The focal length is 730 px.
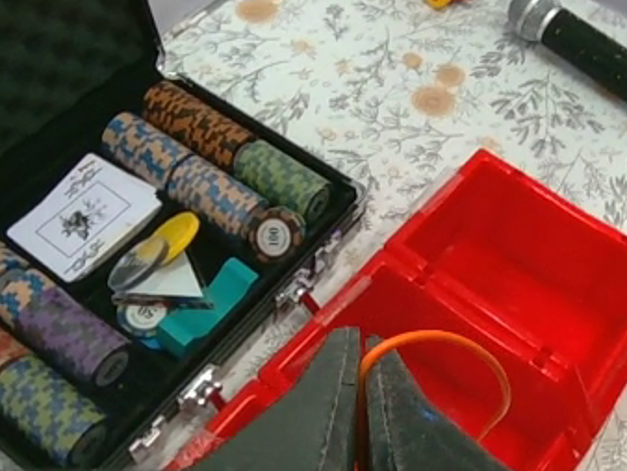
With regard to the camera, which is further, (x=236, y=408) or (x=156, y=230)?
(x=156, y=230)

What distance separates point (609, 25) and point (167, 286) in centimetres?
53.7

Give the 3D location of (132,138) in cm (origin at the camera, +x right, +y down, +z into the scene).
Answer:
(-13.5, -7.3, 56.4)

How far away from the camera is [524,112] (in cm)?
66.3

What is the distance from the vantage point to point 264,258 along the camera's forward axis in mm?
533

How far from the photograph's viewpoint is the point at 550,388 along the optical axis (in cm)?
42.7

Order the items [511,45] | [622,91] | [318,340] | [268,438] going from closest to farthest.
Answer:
[268,438] → [318,340] → [622,91] → [511,45]

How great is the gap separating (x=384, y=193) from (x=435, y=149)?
0.227 ft

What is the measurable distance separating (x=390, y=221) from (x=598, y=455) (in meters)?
0.234

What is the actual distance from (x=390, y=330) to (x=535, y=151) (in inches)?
9.45

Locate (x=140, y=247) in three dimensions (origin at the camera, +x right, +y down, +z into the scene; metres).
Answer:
(-0.123, 0.009, 0.530)

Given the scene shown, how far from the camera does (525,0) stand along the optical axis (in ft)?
2.268

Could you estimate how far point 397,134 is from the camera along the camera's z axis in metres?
0.640

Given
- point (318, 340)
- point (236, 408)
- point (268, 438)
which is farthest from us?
point (318, 340)

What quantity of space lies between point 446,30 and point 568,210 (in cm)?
29.7

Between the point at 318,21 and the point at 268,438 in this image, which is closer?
the point at 268,438

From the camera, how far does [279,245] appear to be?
533 millimetres

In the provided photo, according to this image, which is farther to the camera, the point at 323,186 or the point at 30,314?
the point at 323,186

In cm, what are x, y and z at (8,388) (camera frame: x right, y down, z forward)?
(-18.2, 9.2, 44.5)

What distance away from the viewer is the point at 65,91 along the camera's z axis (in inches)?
22.56

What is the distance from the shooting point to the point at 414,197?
1.966ft

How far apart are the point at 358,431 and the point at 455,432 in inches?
0.60

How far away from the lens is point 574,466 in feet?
1.436
